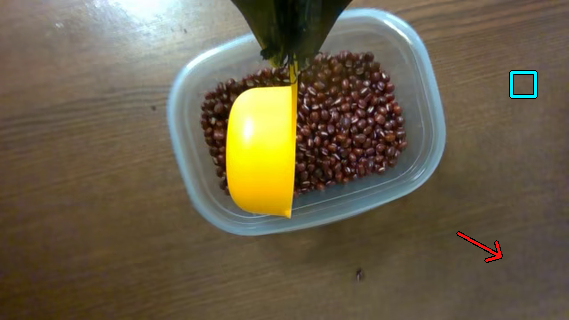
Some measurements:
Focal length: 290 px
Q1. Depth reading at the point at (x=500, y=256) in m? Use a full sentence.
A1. The range from the camera to the point at (x=500, y=256) is 0.252 metres.

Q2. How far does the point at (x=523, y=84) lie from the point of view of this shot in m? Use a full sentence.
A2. Relative to the camera, the point at (x=523, y=84) sits at a depth of 0.241 metres.

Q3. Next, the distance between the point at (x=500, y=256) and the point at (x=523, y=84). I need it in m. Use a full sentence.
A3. The point at (x=500, y=256) and the point at (x=523, y=84) sit about 0.149 metres from each other.

